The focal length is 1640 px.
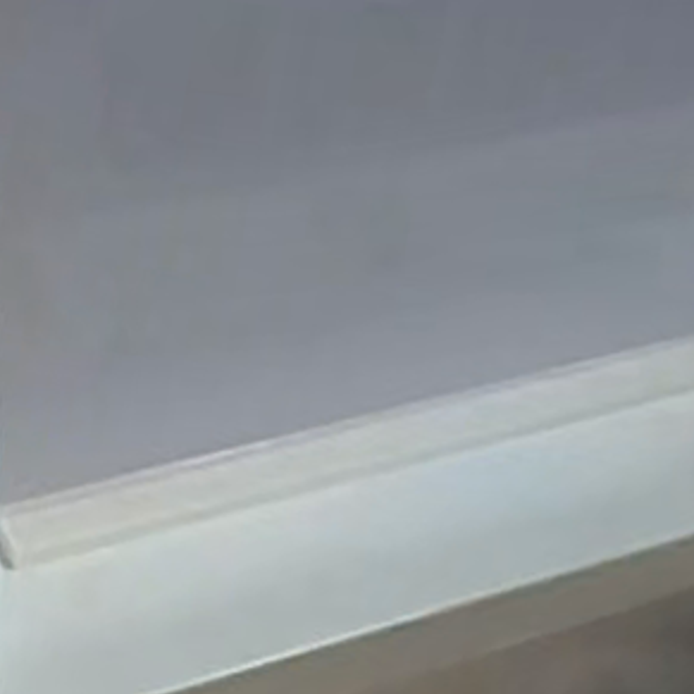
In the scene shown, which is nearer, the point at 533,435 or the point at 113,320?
the point at 113,320

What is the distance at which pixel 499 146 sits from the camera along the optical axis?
552mm

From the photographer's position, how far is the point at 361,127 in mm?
517

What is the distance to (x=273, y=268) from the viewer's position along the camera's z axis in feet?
1.735

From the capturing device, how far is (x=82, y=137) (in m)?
0.460

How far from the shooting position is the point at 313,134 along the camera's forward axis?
1.664 feet

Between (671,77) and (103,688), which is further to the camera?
(671,77)

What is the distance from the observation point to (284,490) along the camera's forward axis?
0.544m

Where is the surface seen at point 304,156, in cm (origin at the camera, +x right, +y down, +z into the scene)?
(-1.4, -5.8, 51.1)

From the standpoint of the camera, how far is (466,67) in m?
0.523

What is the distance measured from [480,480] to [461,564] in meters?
0.041

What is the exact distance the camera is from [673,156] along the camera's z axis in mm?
594

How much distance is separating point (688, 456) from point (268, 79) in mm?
212

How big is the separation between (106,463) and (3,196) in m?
0.110

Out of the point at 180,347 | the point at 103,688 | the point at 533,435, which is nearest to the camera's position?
the point at 103,688

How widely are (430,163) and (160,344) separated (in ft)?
0.346

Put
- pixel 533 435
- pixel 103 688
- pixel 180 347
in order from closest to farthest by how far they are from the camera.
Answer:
pixel 103 688 → pixel 180 347 → pixel 533 435

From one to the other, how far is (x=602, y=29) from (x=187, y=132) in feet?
0.478

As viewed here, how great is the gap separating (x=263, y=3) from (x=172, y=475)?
0.159m

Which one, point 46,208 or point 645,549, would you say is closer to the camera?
point 46,208

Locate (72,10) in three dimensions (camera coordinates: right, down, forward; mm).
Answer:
(-73, -89, 437)

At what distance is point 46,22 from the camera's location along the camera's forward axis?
17.07 inches

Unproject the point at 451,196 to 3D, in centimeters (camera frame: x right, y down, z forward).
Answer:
(3.4, -4.9, 55.5)
